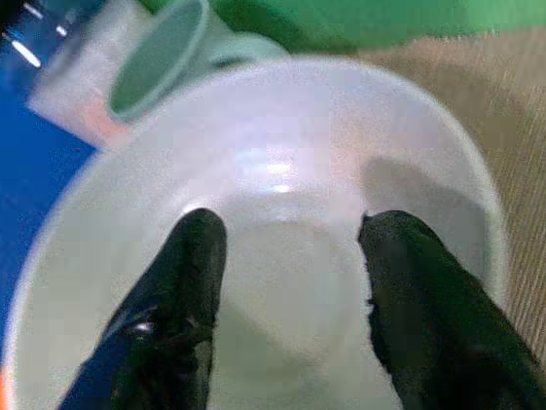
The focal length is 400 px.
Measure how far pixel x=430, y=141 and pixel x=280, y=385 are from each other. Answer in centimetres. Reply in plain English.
~10.9 cm
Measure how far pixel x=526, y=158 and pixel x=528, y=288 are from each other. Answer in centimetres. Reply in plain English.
~5.1 cm
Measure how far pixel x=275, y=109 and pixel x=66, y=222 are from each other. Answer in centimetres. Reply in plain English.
~10.0 cm
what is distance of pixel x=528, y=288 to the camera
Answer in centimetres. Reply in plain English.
It's about 13.2 cm away.
